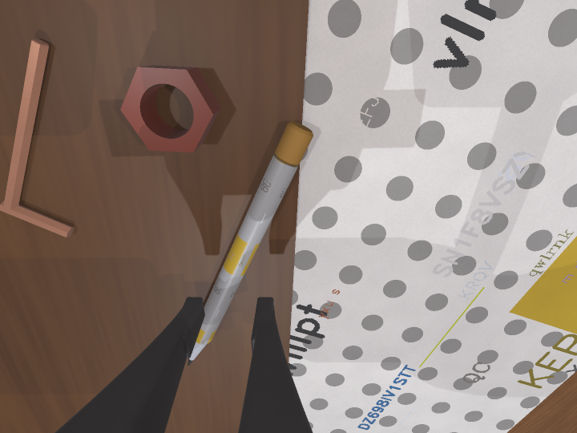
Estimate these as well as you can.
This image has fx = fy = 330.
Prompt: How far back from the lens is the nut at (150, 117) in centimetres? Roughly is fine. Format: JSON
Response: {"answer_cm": 11}

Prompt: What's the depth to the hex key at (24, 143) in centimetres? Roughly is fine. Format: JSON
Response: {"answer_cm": 12}

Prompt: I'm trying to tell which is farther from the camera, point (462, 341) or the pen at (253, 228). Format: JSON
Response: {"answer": "point (462, 341)"}

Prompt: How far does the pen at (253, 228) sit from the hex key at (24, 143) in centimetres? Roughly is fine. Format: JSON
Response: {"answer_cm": 9}

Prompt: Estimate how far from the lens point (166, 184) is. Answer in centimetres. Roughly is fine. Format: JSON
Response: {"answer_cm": 13}

